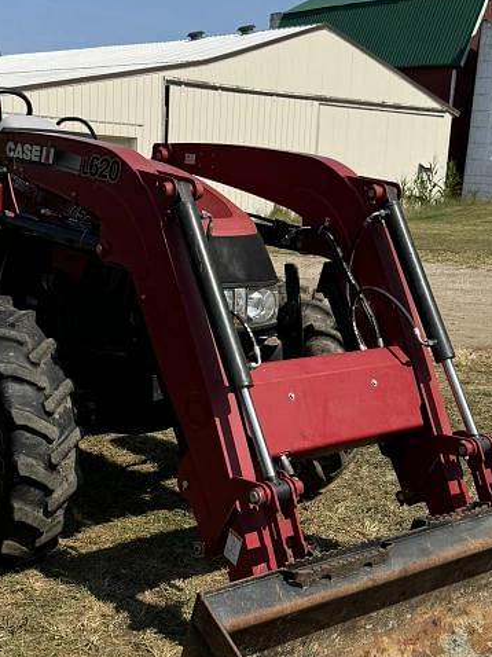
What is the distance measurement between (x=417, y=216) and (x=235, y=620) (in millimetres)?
28253

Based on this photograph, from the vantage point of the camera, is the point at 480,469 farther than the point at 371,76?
No

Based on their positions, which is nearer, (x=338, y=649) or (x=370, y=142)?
(x=338, y=649)

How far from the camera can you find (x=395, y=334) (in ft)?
14.2

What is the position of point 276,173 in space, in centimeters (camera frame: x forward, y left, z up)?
(472, -13, 66)

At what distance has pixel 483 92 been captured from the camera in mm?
36500

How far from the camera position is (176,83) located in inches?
932

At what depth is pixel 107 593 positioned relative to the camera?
4043 millimetres

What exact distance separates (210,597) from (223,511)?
0.71m

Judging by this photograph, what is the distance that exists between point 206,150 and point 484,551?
2.35m

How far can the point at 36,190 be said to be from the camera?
15.4 feet

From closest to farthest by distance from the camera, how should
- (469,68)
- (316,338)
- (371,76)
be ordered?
(316,338) < (371,76) < (469,68)

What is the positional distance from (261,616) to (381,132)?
27.9 m

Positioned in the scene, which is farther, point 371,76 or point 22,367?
point 371,76

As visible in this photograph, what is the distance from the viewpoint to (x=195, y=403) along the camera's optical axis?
360cm

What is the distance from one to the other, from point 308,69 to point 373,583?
2488 centimetres

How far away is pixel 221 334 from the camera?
3512mm

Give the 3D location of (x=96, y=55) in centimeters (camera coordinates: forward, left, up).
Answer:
(3024, 410, 747)

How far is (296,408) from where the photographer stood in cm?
368

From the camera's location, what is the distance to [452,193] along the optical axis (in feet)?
115

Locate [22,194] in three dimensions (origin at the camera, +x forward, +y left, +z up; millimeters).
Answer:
(4783, 978, 585)

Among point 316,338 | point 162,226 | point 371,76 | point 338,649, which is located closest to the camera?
point 338,649

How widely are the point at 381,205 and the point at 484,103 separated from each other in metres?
33.6
